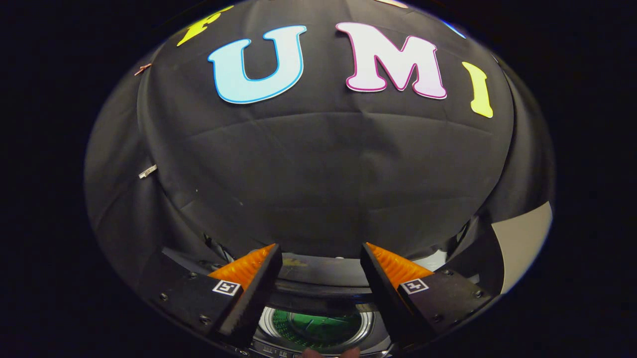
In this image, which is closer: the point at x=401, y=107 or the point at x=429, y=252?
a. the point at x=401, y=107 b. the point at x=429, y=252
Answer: a. the point at x=401, y=107
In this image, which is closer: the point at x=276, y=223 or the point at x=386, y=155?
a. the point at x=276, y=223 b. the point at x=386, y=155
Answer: b. the point at x=386, y=155
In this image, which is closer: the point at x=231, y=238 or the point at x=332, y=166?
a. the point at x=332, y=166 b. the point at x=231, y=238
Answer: a. the point at x=332, y=166
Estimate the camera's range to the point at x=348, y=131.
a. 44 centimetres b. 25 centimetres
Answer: a. 44 centimetres
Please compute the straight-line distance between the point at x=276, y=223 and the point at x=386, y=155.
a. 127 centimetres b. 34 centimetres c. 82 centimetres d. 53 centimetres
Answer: d. 53 centimetres
